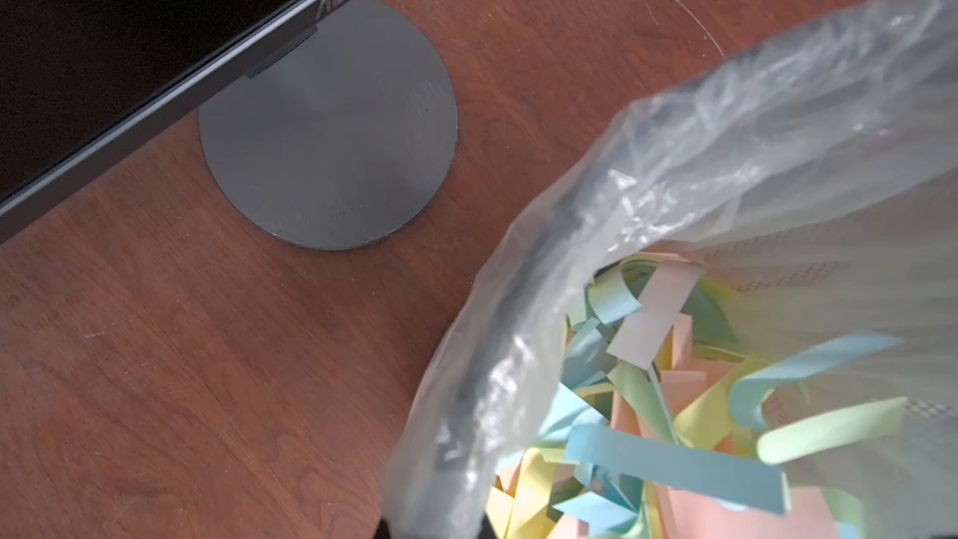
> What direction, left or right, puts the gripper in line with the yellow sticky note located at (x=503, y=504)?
Right.
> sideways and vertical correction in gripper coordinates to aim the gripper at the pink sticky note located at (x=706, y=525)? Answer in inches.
Right 4.0 inches, down 2.8 inches.
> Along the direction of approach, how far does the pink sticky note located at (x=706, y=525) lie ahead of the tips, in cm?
About 4.0 centimeters.
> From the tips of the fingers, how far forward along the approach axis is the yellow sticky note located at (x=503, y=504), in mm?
About 65 millimeters.
